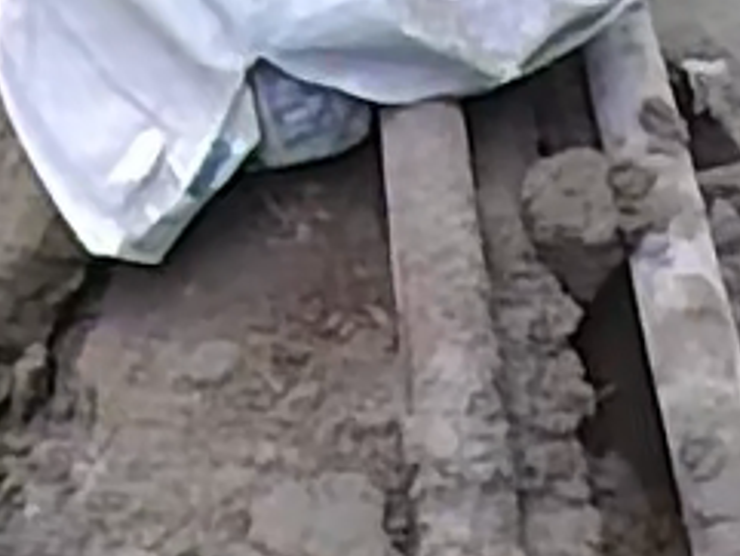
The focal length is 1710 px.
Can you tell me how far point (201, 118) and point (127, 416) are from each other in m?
0.182

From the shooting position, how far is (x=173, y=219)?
3.230ft

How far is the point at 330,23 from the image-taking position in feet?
3.057

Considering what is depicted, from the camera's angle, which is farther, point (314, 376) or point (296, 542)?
point (314, 376)

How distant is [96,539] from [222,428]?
0.316ft

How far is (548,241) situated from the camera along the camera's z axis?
954 millimetres

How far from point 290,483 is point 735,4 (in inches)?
24.52

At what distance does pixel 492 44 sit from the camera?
0.963 metres

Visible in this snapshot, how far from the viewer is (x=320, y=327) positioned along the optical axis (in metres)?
1.016

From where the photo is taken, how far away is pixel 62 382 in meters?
1.134

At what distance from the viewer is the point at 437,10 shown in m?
0.952

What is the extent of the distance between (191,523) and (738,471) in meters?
0.313

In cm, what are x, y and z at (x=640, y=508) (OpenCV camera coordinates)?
(16.2, 13.8, 104.0)

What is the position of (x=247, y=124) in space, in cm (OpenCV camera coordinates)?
(-6.9, -8.6, 95.3)

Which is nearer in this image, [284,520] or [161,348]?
[284,520]

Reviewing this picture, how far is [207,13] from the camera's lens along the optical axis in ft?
3.185

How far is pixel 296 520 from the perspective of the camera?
0.922 meters

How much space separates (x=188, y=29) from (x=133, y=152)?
86mm

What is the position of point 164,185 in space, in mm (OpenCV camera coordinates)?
(-121, -54, 1006)

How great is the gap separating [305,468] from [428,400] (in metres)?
0.151
